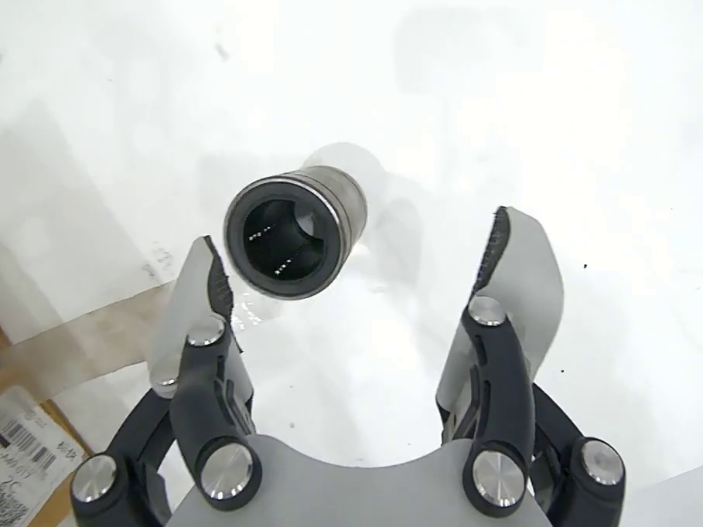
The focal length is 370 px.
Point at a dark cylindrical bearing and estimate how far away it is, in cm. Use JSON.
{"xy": [278, 260], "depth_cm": 16.6}
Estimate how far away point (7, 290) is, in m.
0.26
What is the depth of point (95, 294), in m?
0.25
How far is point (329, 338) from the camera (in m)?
0.23
